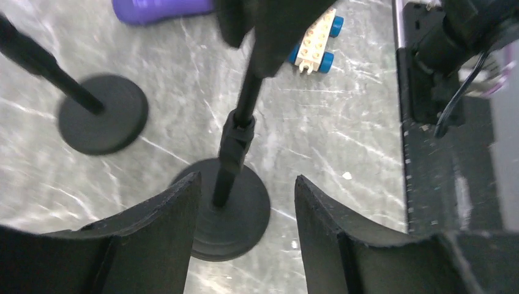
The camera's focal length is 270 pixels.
> Setting something down next to the joint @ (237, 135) but not between the purple microphone and the joint, which side of the joint should it go, left or right?
A. left B. right
B. right
> In a depth map coloured red for near and blue for far, would the joint be redder than the purple microphone?
A. no B. yes
B. yes
> Suppose the picture is spun 180°: on which side of the purple microphone does the joint land, right or left?
A. left B. right
A. left
> If the camera may only move in a straight line, which of the purple microphone or the joint is the shorter trip to bump?
A. the purple microphone B. the joint
B. the joint
